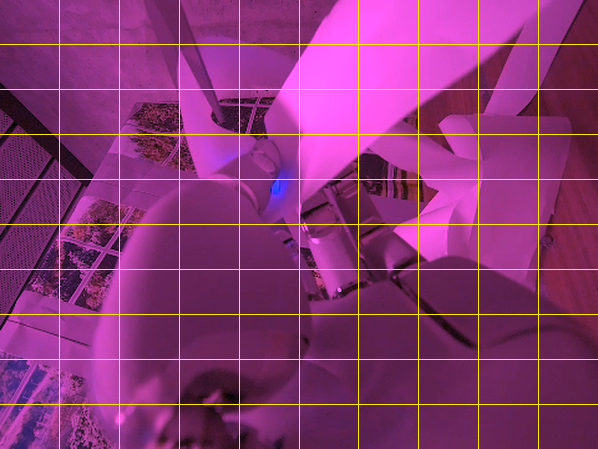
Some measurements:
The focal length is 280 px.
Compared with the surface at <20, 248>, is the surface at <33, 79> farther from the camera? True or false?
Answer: false
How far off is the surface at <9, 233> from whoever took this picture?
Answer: 107.1 cm
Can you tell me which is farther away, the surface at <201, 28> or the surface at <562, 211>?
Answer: the surface at <201, 28>
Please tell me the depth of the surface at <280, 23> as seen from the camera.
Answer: 75.0 cm
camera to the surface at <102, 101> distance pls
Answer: 102.8 cm
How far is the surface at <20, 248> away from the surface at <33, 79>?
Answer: 66.8 cm
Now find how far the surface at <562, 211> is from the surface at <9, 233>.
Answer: 168.5 cm
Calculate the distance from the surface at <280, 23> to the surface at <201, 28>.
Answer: 23.2 cm
